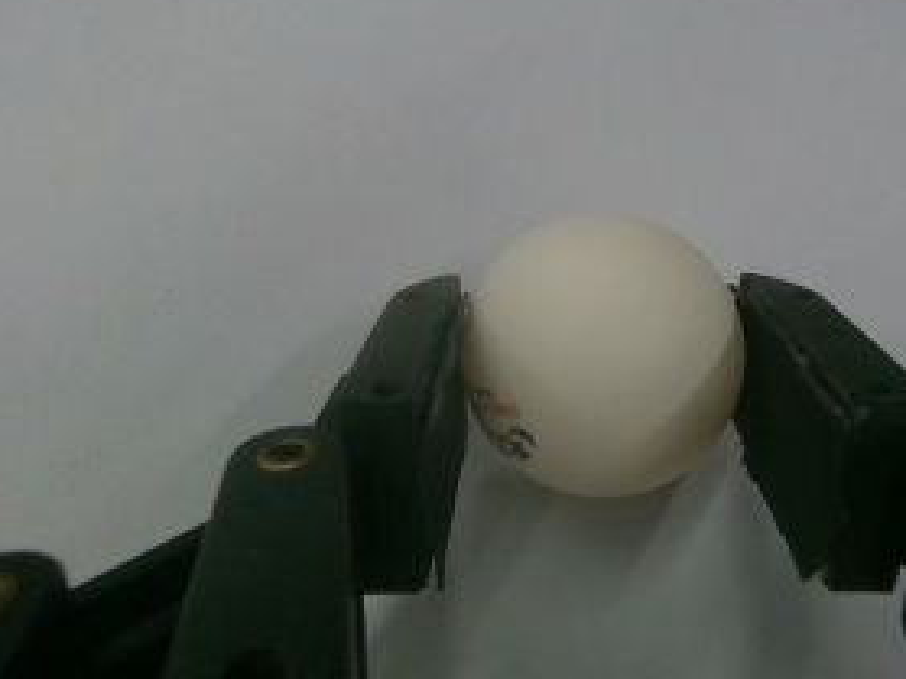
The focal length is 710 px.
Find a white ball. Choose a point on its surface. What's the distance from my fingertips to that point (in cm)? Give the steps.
Where the fingertips would meet: pixel (589, 336), depth ≈ 11.4 cm
White ball: pixel (599, 352), depth ≈ 7.4 cm
Ahead = object depth - fingertip depth = 7.4 - 11.4 = -4.0 cm
Right of the fingertips ≈ -0.2 cm
Down from the fingertips ≈ -0.1 cm
Distance = √(ahead² + right² + down²) = √((-4.0)² + (-0.2)² + (-0.1)²) = 4.0 cm
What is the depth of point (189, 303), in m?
0.12
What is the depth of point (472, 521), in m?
0.11
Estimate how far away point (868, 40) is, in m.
0.19
